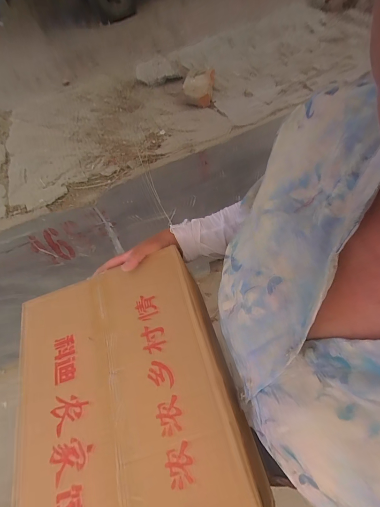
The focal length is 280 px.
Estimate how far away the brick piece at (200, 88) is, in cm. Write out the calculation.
Edge pixels: (204, 71), (204, 108)
True span ~ 13.5 cm
Apparent span = 108 - 71 = 37 px
Distance = focal length * true span / apparent span = 280 * 13.5 / 37 = 102.2 cm
